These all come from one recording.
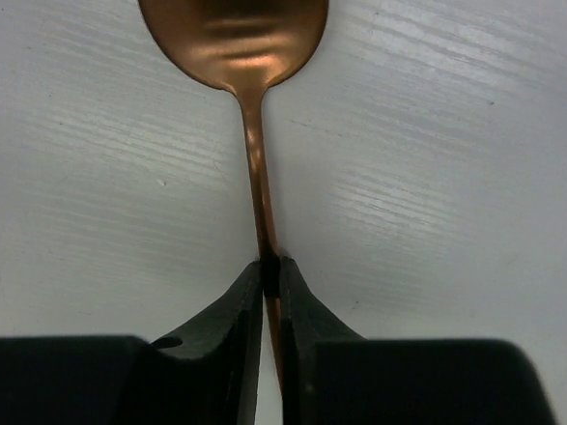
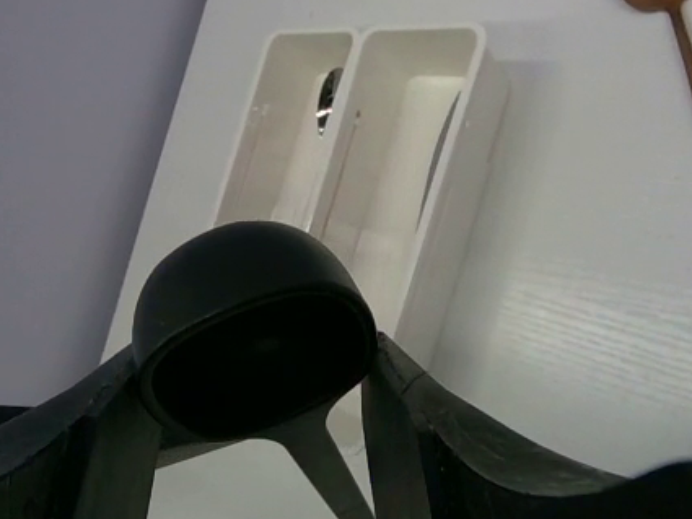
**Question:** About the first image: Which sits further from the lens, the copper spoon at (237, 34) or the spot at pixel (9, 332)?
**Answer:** the spot at pixel (9, 332)

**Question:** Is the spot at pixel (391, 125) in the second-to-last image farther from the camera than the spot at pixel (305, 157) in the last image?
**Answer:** no

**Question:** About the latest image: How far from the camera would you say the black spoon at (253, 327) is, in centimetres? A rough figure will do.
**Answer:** 14 centimetres

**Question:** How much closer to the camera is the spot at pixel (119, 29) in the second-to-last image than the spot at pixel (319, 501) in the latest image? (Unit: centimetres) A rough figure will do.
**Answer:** 35 centimetres

